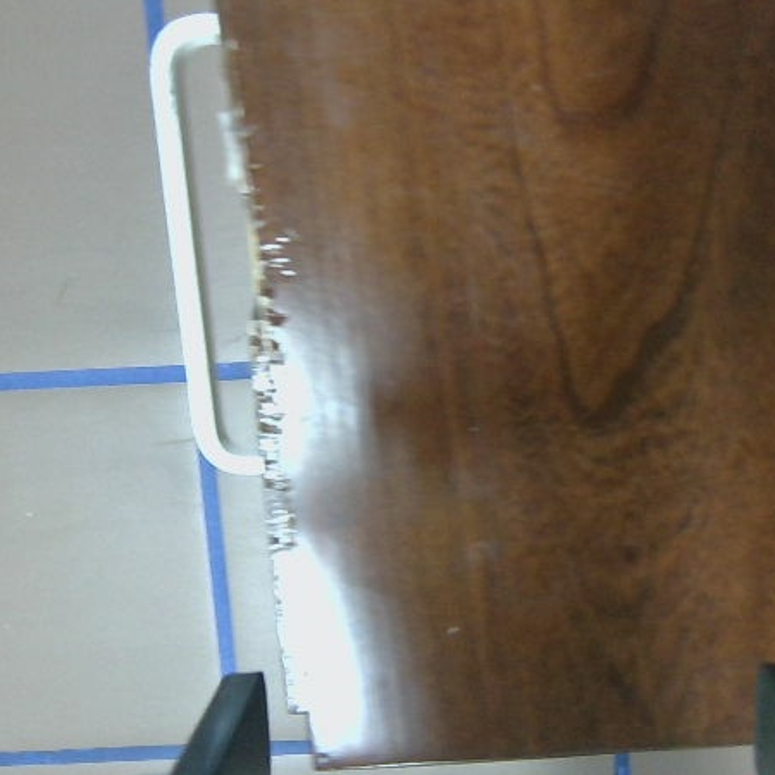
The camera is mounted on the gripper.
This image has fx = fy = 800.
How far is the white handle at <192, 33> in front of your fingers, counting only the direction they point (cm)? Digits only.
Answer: 14.3
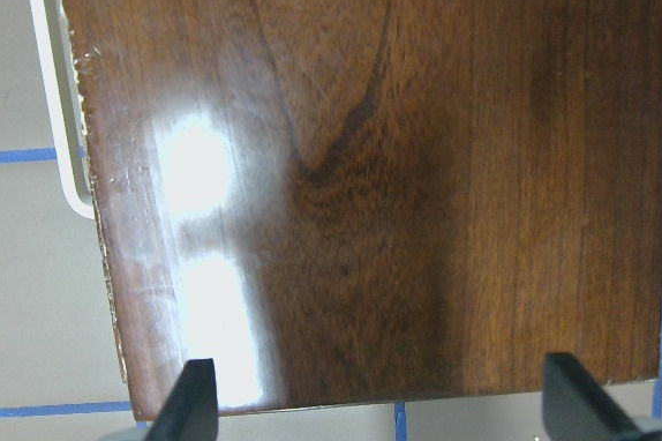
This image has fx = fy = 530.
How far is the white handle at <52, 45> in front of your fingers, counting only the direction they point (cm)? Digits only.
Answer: 13.8
